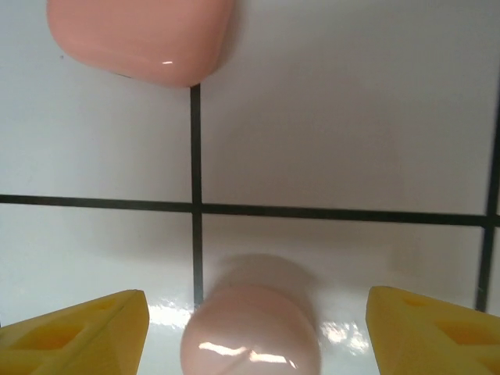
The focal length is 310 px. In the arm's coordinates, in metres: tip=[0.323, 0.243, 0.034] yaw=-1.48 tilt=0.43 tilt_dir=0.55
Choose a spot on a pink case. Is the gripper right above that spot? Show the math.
Pink case: at (164, 42)
Where the gripper would land: (265, 285)
Offset right in the image ≈ -0.026 m
Offset up in the image ≈ 0.080 m
Image right, in the arm's axes = (cos(yaw), sin(yaw)) = (cos(-1.48), sin(-1.48)) = (0.091, -0.996)
Image up, in the arm's axes = (-sin(yaw), cos(yaw)) = (0.996, 0.091)
Move = offset right * image right + offset up * image up = -0.026 * (0.091, -0.996) + 0.080 * (0.996, 0.091) = (0.077, 0.033) m
Goal = tip + move = (0.323, 0.243) + (0.077, 0.033) = (0.400, 0.276) m
Length of the move = sqrt(0.077^2 + 0.033^2) = 0.084 m
Lined up (within 0.02 m)? 0.084 >= 0.02, so no
